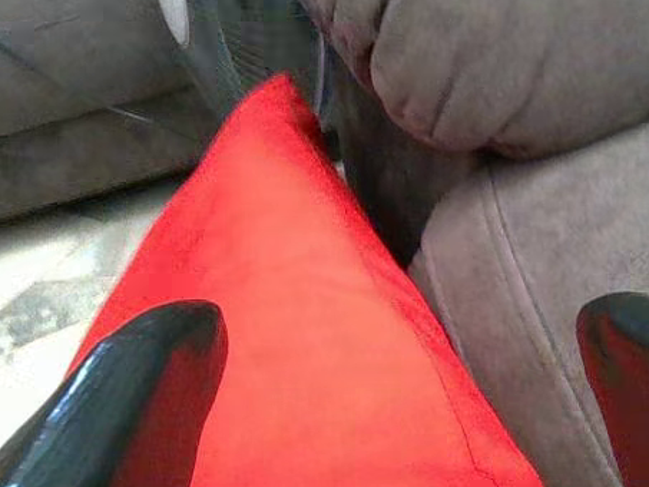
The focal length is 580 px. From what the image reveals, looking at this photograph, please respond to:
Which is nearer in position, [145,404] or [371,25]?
[145,404]

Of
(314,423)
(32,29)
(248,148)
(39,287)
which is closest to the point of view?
(314,423)

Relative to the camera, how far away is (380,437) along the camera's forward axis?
0.167m

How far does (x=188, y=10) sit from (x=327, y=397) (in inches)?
16.96

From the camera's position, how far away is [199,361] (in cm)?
9.1

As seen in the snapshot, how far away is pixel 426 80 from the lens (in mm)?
217

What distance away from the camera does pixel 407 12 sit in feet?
0.692

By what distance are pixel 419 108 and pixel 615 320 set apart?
0.152 metres

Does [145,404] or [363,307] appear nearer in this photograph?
[145,404]

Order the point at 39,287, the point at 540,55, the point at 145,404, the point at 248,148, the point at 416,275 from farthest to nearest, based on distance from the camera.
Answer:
the point at 39,287 → the point at 248,148 → the point at 416,275 → the point at 540,55 → the point at 145,404

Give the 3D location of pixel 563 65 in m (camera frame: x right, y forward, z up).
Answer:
(0.088, 0.209, 0.065)

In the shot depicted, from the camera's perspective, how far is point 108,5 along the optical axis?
27.60 inches

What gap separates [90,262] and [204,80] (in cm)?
43.8

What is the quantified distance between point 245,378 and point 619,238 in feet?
0.459

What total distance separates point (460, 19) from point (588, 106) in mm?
60

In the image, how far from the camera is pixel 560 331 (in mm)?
193

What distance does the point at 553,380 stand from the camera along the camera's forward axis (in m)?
0.189

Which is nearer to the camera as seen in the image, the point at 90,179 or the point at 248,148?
the point at 248,148

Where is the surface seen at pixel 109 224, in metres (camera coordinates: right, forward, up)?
(-0.345, 0.950, 0.031)

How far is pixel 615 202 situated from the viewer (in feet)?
0.684

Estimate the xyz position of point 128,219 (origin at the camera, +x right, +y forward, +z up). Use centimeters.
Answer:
(-31.7, 95.2, 3.8)

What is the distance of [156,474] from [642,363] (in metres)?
0.067

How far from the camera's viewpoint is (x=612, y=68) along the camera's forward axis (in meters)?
0.212
